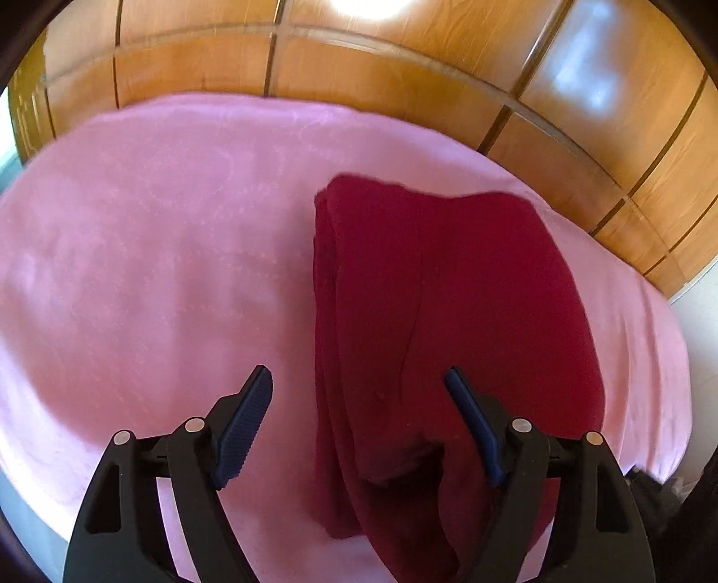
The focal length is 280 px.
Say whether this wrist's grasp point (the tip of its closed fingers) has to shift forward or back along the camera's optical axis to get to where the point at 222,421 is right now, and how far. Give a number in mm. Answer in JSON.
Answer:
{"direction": "back", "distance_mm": 59}

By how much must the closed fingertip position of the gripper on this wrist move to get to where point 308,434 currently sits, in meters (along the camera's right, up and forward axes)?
(-0.032, -0.051, 0.023)

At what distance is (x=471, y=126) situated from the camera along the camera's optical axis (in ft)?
1.315

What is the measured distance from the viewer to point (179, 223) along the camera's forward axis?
20.2 centimetres

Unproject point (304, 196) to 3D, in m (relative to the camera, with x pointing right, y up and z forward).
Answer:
(-0.053, 0.094, 0.247)

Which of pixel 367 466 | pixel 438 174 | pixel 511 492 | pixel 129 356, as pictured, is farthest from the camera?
pixel 438 174

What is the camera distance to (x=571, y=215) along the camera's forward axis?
50.3 cm

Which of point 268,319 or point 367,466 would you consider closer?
point 367,466

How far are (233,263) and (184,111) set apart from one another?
1.076 ft

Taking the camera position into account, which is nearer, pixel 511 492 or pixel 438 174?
pixel 511 492

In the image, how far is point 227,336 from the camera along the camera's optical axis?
170mm

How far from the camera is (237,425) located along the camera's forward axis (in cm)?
7.3

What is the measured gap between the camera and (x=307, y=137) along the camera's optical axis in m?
0.304

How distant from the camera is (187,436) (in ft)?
0.202

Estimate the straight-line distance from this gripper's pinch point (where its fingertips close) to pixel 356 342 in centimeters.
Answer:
2.0

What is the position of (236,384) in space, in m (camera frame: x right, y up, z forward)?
(-0.078, -0.056, 0.157)

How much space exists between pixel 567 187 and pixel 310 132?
0.539 m

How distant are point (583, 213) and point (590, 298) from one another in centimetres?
31.0

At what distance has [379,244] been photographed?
0.598 ft

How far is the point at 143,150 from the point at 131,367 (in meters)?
0.283

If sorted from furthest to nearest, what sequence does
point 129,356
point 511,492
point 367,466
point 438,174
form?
point 438,174, point 129,356, point 367,466, point 511,492

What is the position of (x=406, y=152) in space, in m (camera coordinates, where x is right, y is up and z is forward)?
(0.065, 0.202, 0.349)

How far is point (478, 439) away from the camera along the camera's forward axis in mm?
73

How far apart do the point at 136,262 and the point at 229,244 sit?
88mm

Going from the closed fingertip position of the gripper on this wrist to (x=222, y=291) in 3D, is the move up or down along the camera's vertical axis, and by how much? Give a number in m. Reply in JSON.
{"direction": "up", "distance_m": 0.038}

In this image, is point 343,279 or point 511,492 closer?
point 511,492

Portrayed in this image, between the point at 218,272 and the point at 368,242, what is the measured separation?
115 millimetres
